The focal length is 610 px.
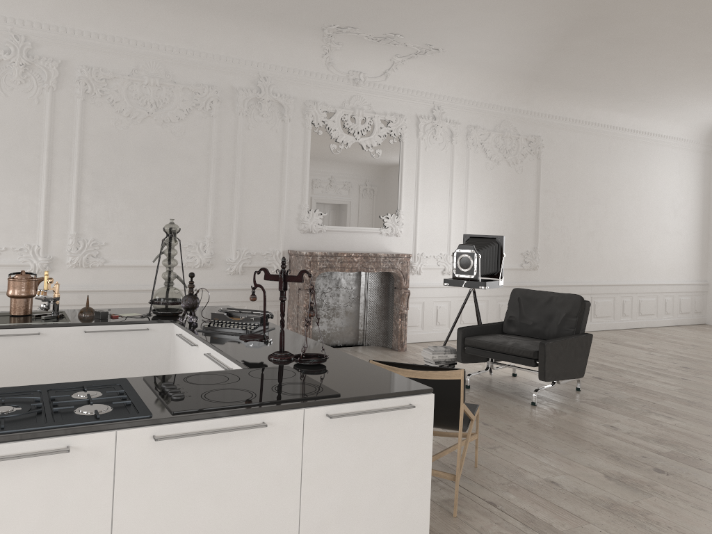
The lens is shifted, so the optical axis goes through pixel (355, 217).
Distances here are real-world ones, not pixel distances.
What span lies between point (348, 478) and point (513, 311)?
15.0ft

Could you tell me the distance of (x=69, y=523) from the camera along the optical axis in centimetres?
182

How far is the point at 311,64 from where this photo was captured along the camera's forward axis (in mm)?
7637

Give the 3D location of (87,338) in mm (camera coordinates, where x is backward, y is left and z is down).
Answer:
(-3725, 1625, 730)

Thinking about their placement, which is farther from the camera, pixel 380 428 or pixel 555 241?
pixel 555 241

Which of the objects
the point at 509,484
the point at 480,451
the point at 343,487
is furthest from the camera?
the point at 480,451

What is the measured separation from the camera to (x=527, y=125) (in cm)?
950

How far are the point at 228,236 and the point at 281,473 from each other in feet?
17.1

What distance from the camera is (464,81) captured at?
871cm

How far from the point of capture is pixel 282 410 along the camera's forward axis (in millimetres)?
2168

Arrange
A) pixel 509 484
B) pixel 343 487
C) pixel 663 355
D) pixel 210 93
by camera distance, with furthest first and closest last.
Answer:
pixel 663 355 → pixel 210 93 → pixel 509 484 → pixel 343 487

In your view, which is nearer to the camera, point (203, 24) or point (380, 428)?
point (380, 428)

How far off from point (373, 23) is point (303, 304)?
3.28 m

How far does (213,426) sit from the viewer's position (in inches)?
80.1

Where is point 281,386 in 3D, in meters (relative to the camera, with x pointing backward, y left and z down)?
(-2.38, 0.29, 0.66)

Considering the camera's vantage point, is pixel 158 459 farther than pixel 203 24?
No

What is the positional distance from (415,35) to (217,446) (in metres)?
5.99

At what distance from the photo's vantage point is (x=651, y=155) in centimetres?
1098

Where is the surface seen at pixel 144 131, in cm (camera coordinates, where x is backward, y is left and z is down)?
(-670, 230, -95)

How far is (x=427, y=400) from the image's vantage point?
2.46 m

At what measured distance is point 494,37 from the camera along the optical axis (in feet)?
23.5

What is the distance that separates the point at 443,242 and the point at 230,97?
3562 mm

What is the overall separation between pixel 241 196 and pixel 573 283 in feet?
18.9
